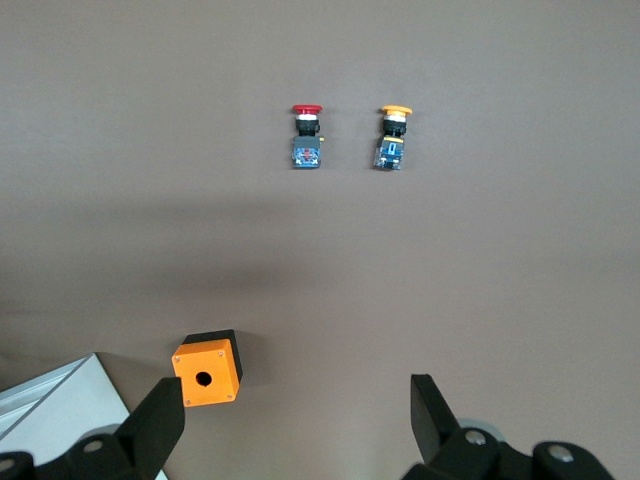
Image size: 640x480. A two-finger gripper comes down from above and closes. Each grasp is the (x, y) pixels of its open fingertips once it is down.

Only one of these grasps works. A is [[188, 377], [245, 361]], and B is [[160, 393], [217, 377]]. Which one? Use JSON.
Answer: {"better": "A", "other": "finger_hits_object"}

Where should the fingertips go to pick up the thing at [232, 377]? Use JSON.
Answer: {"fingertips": [[185, 374], [246, 364]]}

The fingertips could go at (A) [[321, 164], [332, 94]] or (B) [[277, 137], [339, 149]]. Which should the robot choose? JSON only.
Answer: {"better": "B", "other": "finger_hits_object"}

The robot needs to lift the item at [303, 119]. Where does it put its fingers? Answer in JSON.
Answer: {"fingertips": [[287, 136], [330, 138]]}

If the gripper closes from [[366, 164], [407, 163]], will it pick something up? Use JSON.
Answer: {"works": true}

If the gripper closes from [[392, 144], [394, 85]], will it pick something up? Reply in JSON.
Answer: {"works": false, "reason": "finger_hits_object"}

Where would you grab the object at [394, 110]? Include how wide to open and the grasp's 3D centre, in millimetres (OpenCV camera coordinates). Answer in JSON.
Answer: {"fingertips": [[371, 136], [409, 140]], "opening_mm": 51, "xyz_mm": [89, -134, 505]}

